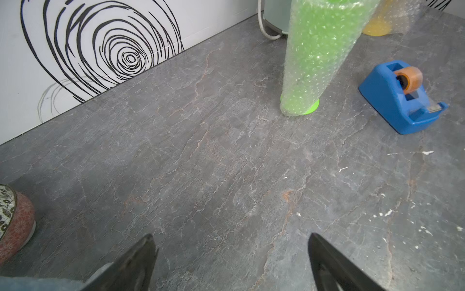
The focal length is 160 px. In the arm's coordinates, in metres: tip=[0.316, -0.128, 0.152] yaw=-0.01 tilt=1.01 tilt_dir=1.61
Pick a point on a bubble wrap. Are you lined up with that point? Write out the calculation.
Bubble wrap: pixel (327, 23)
Where the gripper would land, going straight down: (239, 245)
Offset right in the picture ~ 0.101 m
Offset up in the picture ~ 0.182 m
Picture right, in the arm's axes = (cos(yaw), sin(yaw)) = (cos(-0.01), sin(-0.01)) = (1.000, -0.010)
Picture up, in the arm's axes = (-sin(yaw), cos(yaw)) = (0.010, 1.000)
Move = offset right * picture right + offset up * picture up = 0.101 * (1.000, -0.010) + 0.182 * (0.010, 1.000) = (0.103, 0.181) m
Goal = tip + move = (0.316, -0.128) + (0.103, 0.181) = (0.419, 0.053) m
Length of the move = sqrt(0.103**2 + 0.181**2) = 0.208 m
Lined up (within 0.02 m)? 0.208 >= 0.02, so no
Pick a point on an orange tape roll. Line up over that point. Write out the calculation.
Orange tape roll: pixel (409, 75)
Where the gripper would land, going straight down: (239, 245)
Offset right in the picture ~ 0.284 m
Offset up in the picture ~ 0.221 m
Picture right, in the arm's axes = (cos(yaw), sin(yaw)) = (cos(-0.01), sin(-0.01)) = (1.000, -0.010)
Picture up, in the arm's axes = (-sin(yaw), cos(yaw)) = (0.010, 1.000)
Move = offset right * picture right + offset up * picture up = 0.284 * (1.000, -0.010) + 0.221 * (0.010, 1.000) = (0.286, 0.218) m
Goal = tip + move = (0.316, -0.128) + (0.286, 0.218) = (0.602, 0.090) m
Length of the move = sqrt(0.286**2 + 0.218**2) = 0.360 m
Lined up to begin with (within 0.02 m)? 0.360 >= 0.02, so no
